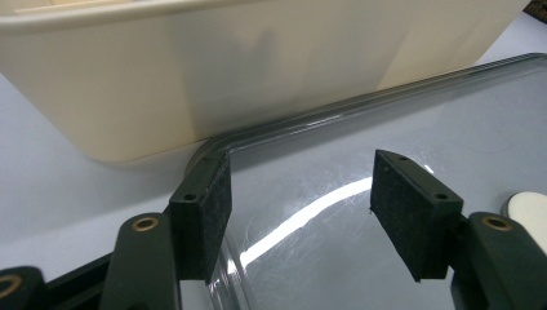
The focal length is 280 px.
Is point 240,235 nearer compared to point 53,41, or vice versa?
point 53,41

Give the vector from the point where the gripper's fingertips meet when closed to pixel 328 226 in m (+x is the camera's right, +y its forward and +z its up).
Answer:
(0.015, 0.012, -0.025)

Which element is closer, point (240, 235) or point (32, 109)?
point (240, 235)

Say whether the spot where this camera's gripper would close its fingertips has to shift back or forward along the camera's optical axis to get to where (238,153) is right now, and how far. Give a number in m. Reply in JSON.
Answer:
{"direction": "forward", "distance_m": 0.032}

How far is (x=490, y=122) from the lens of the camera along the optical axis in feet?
0.575

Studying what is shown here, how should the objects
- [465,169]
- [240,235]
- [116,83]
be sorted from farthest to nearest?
1. [465,169]
2. [240,235]
3. [116,83]

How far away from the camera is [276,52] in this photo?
11.8cm

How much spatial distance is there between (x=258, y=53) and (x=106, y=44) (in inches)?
2.13

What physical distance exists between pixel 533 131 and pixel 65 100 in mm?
247

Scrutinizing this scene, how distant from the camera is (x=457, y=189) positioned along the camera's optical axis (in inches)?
5.64

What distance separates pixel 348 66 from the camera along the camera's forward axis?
0.477 feet

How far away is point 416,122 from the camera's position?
6.67 inches

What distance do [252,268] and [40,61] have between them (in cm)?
10.1

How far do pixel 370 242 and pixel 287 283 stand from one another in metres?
0.042

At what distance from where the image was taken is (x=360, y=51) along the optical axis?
139 mm

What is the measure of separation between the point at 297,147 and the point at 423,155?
7.1 cm

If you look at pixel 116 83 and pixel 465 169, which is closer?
pixel 116 83

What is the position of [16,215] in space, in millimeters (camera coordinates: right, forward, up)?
(-109, 118, -25)

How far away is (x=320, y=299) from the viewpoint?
4.26 inches

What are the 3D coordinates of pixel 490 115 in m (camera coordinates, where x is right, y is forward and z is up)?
(0.139, 0.179, 0.025)

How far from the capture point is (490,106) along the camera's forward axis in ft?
0.604

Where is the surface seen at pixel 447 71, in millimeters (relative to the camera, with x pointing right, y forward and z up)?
(122, 196, 59)

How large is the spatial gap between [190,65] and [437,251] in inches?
3.92

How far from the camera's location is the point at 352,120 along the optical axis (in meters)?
0.166

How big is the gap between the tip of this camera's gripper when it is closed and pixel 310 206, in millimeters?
25

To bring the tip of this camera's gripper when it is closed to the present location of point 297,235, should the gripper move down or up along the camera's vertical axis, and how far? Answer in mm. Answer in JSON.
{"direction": "down", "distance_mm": 28}

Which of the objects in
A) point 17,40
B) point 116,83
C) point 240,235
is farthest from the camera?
point 240,235
